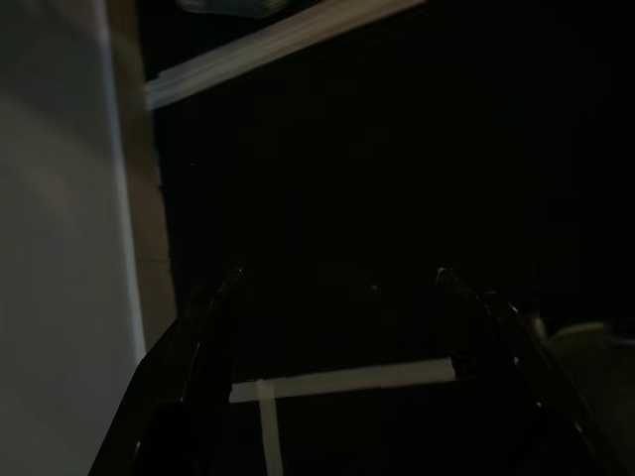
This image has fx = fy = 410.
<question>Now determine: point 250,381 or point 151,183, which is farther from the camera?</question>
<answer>point 151,183</answer>
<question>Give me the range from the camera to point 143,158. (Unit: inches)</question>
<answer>about 31.1 inches</answer>
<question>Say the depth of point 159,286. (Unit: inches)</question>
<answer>about 29.1 inches</answer>
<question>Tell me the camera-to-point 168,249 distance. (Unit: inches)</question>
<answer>about 30.6 inches</answer>
